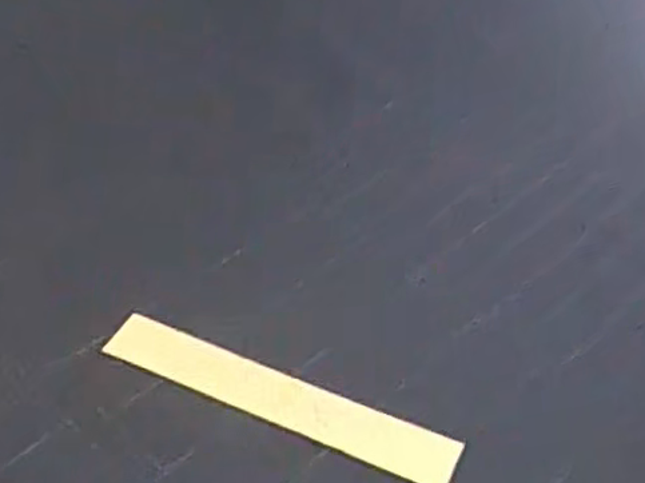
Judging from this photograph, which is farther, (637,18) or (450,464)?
(637,18)

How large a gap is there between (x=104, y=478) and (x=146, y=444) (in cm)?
2.9

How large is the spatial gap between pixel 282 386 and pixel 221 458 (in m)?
0.060

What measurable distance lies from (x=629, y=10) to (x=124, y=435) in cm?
125.9

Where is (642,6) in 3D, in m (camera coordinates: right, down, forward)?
(0.541, -0.398, 1.426)

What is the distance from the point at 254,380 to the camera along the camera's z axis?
0.513 meters

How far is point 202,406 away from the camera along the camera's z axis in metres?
0.500

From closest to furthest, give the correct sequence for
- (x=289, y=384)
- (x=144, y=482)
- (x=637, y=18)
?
(x=144, y=482) < (x=289, y=384) < (x=637, y=18)

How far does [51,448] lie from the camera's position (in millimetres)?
468

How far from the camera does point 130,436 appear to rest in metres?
0.480

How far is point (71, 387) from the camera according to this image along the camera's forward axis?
49.8cm

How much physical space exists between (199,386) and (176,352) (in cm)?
2.7

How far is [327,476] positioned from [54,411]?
6.35 inches

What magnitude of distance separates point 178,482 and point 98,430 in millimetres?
58

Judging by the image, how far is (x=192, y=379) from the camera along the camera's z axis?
51.6cm

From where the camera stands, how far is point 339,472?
1.540 feet

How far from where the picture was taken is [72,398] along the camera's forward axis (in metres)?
0.492

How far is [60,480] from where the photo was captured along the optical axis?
455 mm

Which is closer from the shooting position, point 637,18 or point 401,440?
point 401,440

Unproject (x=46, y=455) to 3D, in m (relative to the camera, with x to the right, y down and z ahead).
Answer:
(-0.153, 0.119, 0.465)

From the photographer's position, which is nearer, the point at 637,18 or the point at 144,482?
the point at 144,482

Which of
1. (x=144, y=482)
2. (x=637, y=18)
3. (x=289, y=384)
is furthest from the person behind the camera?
(x=637, y=18)

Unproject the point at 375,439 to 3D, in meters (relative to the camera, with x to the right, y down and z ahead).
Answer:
(0.031, 0.114, 0.483)
